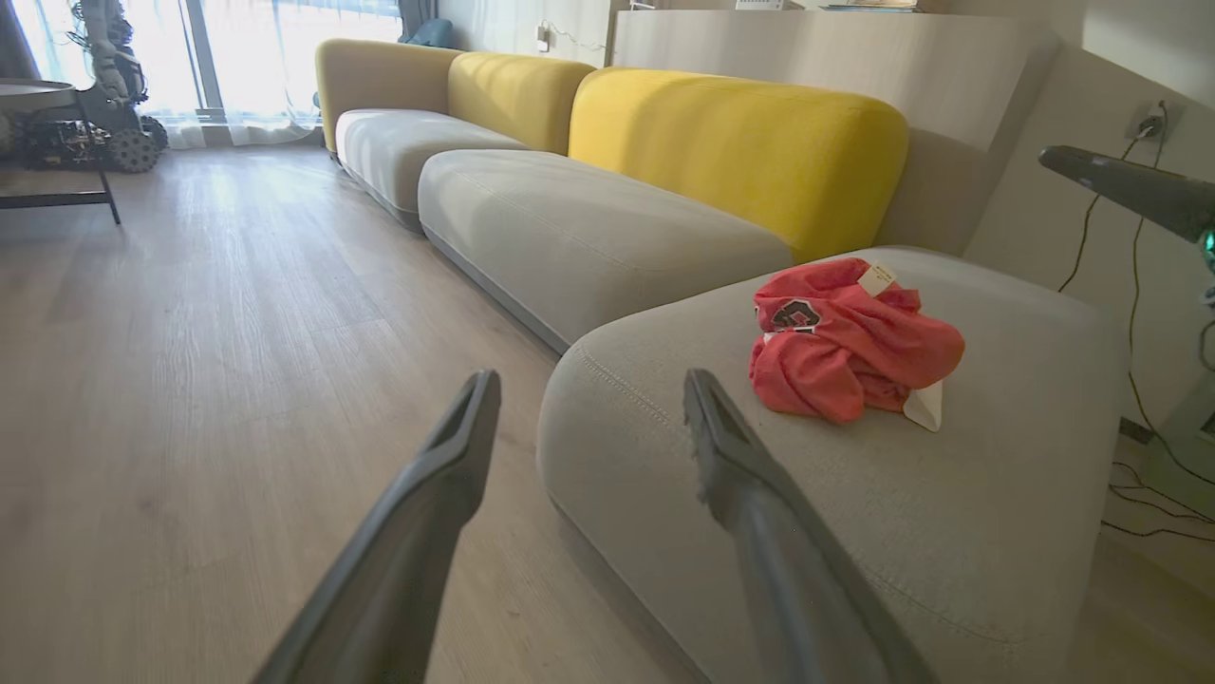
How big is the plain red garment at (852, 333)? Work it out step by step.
Real size ≈ 15.4 cm
Opposite edges: (840, 258), (864, 406)
Size in the image = √((864 - 840)² + (406 - 258)²) = 150 px
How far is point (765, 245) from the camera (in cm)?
107.8
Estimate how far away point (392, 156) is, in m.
1.710
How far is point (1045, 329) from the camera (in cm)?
71.5
